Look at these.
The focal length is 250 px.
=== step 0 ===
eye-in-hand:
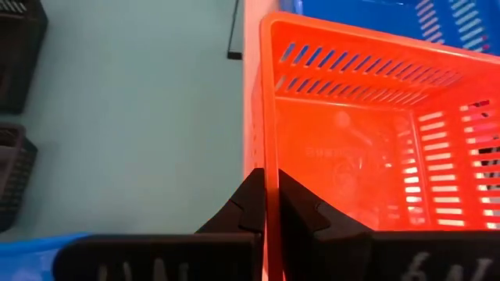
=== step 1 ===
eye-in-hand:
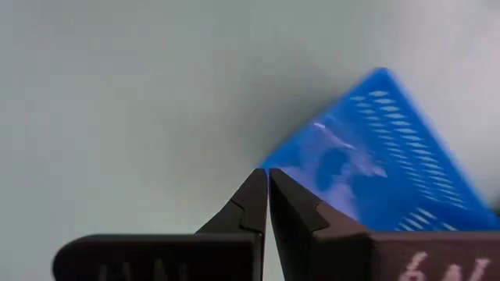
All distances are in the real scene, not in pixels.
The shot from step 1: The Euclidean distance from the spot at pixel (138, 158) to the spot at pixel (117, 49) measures 9 centimeters.
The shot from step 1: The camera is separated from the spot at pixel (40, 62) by 21 centimeters.
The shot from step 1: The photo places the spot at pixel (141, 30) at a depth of 21 centimeters.
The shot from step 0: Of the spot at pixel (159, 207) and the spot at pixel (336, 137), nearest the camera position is the spot at pixel (336, 137).
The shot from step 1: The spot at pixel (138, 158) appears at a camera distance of 22 centimeters.
